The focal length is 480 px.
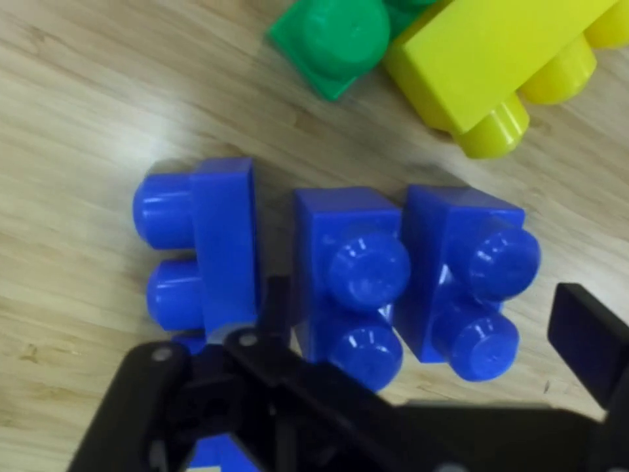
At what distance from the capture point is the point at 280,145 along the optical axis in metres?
0.18

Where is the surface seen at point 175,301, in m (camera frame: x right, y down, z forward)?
(-0.047, 0.022, 0.168)

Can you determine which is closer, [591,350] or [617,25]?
[591,350]

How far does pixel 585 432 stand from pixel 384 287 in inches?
2.74

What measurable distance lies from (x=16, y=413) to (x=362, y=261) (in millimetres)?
158

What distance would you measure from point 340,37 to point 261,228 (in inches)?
3.21

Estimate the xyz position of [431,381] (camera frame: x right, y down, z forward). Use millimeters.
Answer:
(58, 72, 234)

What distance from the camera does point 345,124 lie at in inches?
7.34

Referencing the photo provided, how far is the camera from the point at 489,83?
6.29 inches

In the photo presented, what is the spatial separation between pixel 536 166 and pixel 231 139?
13.1 centimetres

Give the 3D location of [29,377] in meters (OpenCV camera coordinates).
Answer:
(-0.112, 0.056, 0.195)

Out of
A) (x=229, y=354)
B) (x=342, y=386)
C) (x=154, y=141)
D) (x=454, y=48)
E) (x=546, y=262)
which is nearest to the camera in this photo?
(x=342, y=386)

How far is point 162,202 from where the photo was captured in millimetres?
157

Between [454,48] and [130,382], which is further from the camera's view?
[454,48]

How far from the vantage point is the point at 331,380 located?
0.304ft

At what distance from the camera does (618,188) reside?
219 mm

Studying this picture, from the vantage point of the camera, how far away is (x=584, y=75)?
6.68 inches

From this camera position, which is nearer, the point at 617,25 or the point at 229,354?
the point at 229,354

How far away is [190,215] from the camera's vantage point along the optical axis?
0.516ft

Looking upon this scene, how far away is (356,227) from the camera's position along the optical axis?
15.1 centimetres

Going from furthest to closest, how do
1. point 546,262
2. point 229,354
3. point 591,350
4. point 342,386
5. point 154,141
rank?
1. point 546,262
2. point 154,141
3. point 591,350
4. point 229,354
5. point 342,386

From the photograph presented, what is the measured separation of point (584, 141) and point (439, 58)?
97 millimetres

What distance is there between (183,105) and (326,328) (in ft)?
0.31
